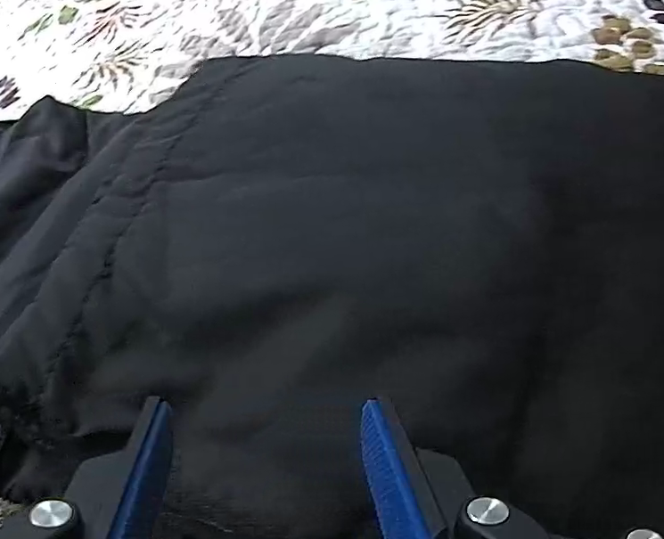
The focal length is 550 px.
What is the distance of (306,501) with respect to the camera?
14.8 centimetres

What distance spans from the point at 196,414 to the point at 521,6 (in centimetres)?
35.5

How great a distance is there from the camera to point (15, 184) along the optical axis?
30.3cm

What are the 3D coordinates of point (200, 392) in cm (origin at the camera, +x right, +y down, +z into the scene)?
(-4.2, 4.0, 17.2)

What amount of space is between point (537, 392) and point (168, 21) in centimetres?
51.7

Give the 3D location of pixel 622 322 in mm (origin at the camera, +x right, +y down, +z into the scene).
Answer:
(91, 16, 155)

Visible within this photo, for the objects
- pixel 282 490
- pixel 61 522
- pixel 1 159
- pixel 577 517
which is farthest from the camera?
pixel 1 159

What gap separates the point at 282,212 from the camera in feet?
0.65

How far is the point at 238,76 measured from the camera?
10.51 inches

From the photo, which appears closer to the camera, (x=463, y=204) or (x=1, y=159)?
(x=463, y=204)

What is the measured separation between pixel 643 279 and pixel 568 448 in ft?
0.21

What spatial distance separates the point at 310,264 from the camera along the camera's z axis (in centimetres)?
18.2

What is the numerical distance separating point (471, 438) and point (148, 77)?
417 millimetres

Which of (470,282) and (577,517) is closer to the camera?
(577,517)

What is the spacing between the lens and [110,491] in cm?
8.1

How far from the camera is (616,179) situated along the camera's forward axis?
180 mm

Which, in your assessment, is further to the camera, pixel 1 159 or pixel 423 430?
pixel 1 159

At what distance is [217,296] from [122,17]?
50.3 centimetres

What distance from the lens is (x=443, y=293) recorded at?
0.543 feet

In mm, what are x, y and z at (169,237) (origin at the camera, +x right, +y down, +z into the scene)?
(-63, -12, 206)

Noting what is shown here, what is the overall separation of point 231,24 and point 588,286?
42.4 cm

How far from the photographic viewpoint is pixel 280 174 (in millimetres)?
213

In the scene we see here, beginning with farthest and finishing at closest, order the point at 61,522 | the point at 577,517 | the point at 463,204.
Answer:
the point at 463,204
the point at 577,517
the point at 61,522
